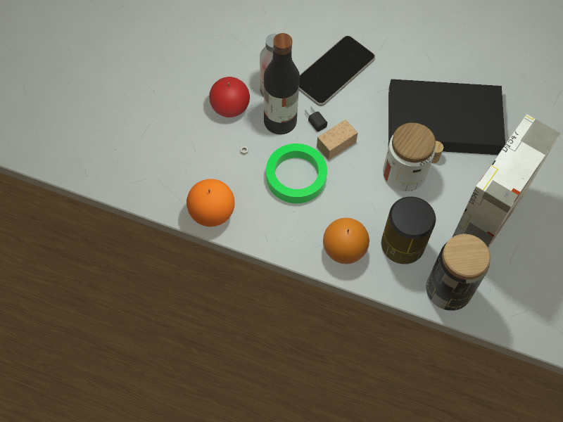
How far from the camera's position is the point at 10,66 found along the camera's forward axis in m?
1.587

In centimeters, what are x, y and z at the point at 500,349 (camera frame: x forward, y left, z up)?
(137.3, -35.3, -22.3)

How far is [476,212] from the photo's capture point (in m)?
1.313

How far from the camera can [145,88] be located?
1.570 meters

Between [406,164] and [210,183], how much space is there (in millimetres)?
324

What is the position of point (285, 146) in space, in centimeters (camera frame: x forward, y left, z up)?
(149.2, -0.7, 11.3)

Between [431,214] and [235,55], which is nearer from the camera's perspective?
[431,214]

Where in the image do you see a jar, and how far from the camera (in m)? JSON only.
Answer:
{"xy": [409, 157], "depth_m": 1.384}

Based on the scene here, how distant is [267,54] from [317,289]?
904 mm

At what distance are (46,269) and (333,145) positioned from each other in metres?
1.065

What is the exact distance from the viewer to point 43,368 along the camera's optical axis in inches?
83.23

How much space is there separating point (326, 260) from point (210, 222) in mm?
202

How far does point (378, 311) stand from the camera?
2.198 m

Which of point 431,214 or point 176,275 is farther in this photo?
point 176,275

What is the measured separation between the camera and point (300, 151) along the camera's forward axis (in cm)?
148.9

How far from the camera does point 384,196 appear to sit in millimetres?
1478

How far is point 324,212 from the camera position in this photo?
4.799ft

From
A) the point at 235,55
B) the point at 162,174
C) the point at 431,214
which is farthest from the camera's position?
the point at 235,55
